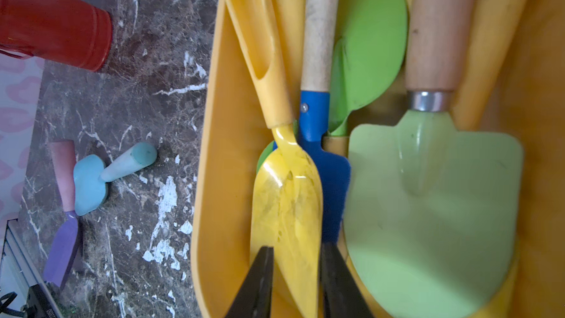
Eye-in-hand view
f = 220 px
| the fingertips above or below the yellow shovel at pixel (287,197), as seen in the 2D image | below |
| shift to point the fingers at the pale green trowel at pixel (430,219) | 0.07m right; 0.01m up |
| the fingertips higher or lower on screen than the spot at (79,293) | higher |
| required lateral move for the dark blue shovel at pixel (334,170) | right |
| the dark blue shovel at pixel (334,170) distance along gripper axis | 0.03m |
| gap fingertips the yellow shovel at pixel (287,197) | 0.04m |
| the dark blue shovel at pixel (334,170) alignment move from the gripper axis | 0.02m right; 0.02m up |
